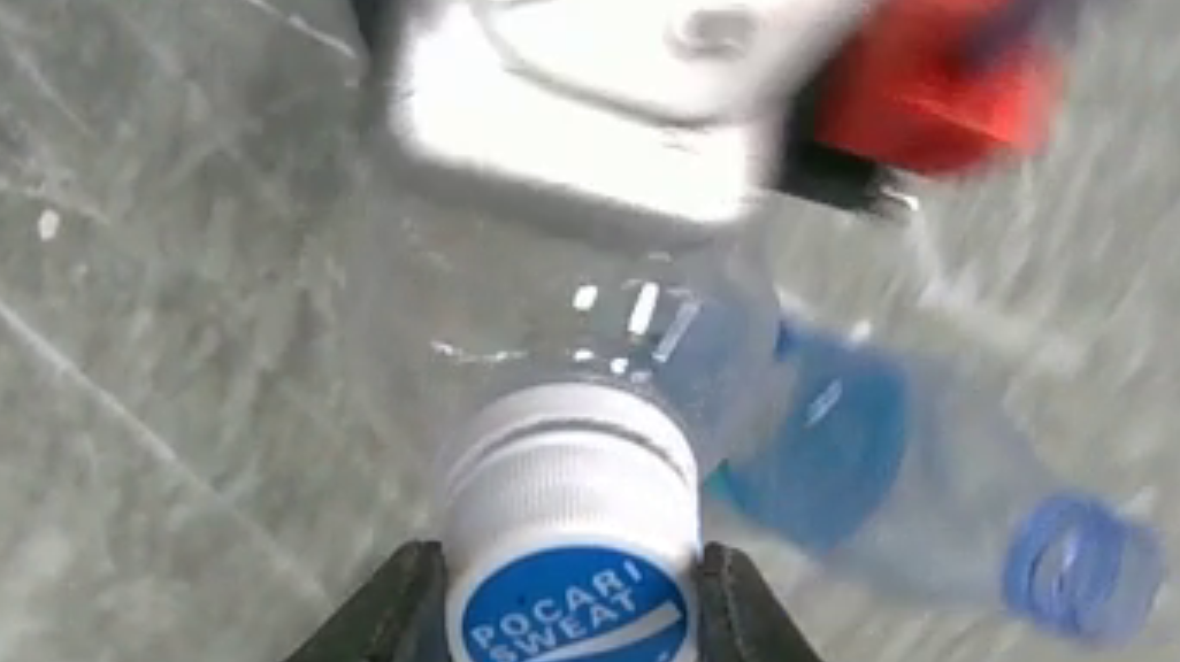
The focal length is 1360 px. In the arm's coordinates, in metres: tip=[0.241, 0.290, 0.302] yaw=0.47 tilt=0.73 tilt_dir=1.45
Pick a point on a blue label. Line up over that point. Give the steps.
Blue label: pixel (574, 625)
Going straight down, the gripper lands at: (571, 578)
Error right in the picture ≈ -0.003 m
Error up in the picture ≈ -0.002 m
Picture right, in the arm's axes = (cos(yaw), sin(yaw)) = (cos(0.47), sin(0.47)) = (0.892, 0.453)
Picture up, in the arm's axes = (-sin(yaw), cos(yaw)) = (-0.453, 0.892)
Move = error right × picture right + error up × picture up = -0.003 × (0.892, 0.453) + (-0.002) × (-0.453, 0.892) = (-0.002, -0.003) m
Goal = tip + move = (0.241, 0.290) + (-0.002, -0.003) = (0.239, 0.287) m
Length of the move = √((-0.002)² + (-0.003)²) = 0.004 m
Lined up before the move (within 0.02 m)? 0.004 < 0.02, so yes
